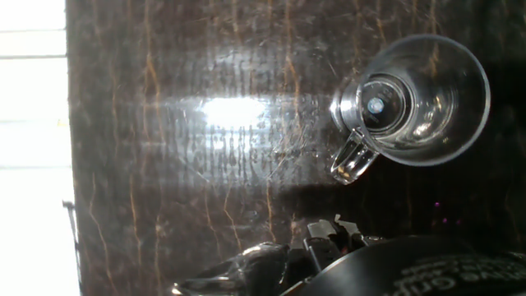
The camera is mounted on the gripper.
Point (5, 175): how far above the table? 0.000 meters
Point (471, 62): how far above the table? 0.126 meters
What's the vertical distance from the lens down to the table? 0.394 meters
